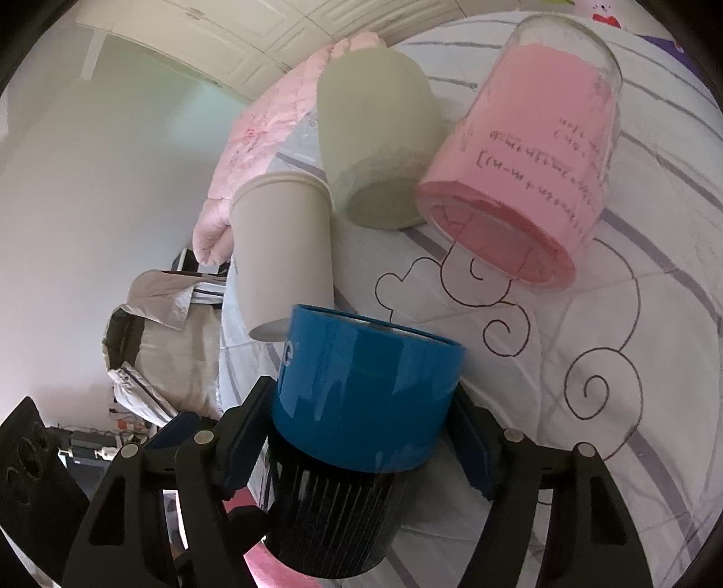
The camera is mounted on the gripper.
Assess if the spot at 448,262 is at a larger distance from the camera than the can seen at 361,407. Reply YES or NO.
YES
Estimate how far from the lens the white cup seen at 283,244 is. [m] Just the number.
0.146
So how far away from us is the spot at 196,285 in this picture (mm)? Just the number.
762
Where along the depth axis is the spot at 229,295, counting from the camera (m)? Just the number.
0.277
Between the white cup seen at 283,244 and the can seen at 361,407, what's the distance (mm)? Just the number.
106
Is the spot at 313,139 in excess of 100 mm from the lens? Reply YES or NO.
YES
